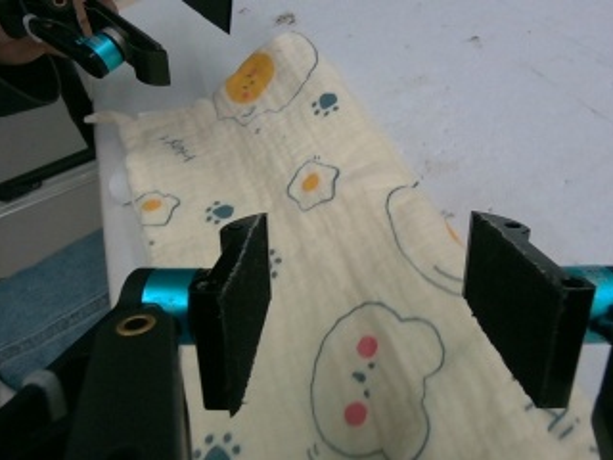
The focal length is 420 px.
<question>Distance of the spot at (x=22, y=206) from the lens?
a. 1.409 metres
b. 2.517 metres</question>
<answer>a</answer>
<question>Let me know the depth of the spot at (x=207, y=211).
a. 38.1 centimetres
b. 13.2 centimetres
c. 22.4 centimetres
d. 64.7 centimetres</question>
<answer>c</answer>
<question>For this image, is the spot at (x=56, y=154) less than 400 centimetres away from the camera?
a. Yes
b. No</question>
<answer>a</answer>
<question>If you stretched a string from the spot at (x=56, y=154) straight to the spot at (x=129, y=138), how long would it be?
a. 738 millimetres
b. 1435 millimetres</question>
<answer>b</answer>
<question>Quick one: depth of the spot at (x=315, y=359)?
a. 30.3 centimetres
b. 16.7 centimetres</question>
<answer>b</answer>
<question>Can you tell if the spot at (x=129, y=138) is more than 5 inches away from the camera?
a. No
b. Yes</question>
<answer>b</answer>
